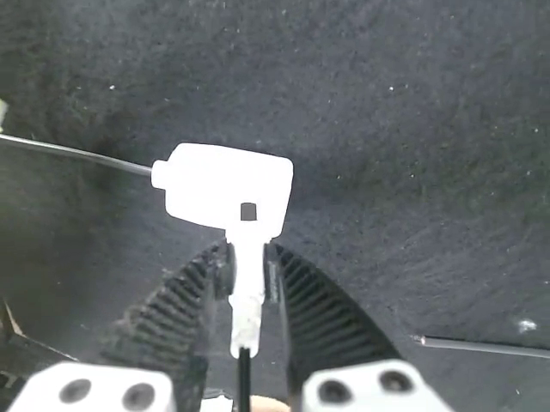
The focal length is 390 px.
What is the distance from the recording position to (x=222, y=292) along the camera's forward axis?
11.9 cm

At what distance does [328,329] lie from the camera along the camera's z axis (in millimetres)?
92

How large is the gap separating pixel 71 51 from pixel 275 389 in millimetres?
219

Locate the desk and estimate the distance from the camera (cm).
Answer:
(412, 103), 14.5 cm

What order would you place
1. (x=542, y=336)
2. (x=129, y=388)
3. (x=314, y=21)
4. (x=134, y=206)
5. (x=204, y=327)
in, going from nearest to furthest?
(x=129, y=388)
(x=204, y=327)
(x=314, y=21)
(x=134, y=206)
(x=542, y=336)

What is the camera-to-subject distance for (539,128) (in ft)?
0.484

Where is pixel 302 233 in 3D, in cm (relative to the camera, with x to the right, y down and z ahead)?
(1.5, 1.5, 18.2)

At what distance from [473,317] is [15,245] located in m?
0.238

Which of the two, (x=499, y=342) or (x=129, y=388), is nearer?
(x=129, y=388)

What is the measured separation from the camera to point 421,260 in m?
0.186

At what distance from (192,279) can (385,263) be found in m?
0.112

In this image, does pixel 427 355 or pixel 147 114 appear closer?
pixel 147 114

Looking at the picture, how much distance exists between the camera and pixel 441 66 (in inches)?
5.40

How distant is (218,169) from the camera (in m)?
0.146

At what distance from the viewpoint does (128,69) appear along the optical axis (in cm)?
14.4

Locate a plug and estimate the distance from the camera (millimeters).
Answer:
[247, 287], 124 millimeters

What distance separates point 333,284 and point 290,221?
72 mm

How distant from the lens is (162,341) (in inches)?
3.40

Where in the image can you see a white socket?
(225, 191)

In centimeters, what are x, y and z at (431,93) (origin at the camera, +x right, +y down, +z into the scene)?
(5.9, -3.9, 14.3)
